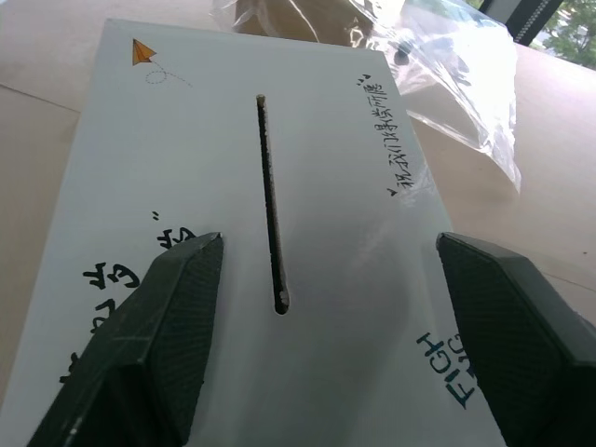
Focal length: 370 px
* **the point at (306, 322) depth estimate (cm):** 9.5
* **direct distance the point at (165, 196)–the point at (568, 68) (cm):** 56.0
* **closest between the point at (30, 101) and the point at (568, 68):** point at (30, 101)
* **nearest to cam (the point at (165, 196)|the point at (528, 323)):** point at (528, 323)
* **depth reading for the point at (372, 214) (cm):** 11.8
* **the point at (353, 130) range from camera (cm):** 13.8
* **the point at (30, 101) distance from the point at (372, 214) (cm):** 30.6
